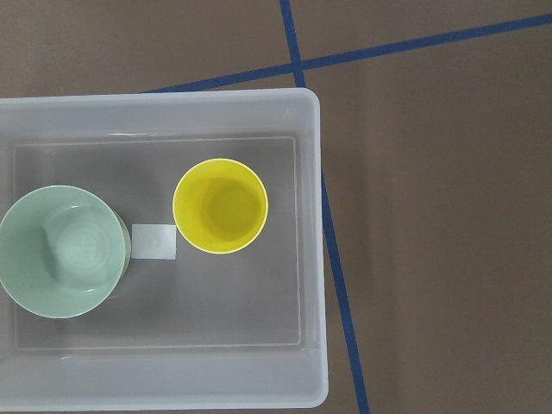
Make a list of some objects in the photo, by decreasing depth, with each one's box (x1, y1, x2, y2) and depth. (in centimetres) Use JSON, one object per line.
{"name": "white paper square", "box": [131, 224, 176, 260], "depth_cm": 40.2}
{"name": "light green cup", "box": [0, 185, 130, 318], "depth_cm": 39.9}
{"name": "yellow cup", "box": [172, 159, 268, 254], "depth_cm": 39.7}

